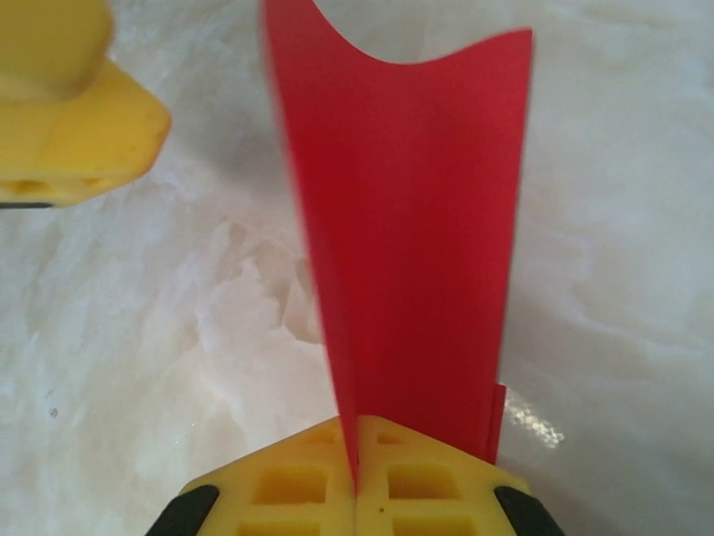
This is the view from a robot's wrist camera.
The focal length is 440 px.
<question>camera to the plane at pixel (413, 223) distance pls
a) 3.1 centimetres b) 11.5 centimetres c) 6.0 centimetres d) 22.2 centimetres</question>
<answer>b</answer>
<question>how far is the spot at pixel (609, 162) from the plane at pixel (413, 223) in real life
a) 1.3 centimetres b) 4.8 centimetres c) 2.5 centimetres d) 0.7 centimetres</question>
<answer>b</answer>
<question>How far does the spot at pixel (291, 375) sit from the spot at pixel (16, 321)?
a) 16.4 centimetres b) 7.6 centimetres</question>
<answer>a</answer>
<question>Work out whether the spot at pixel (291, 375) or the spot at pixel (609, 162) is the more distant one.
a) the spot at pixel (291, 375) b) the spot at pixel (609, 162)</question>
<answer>a</answer>
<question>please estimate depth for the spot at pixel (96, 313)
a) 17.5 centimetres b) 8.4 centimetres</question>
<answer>a</answer>
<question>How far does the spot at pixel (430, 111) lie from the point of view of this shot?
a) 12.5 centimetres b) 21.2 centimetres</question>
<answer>a</answer>
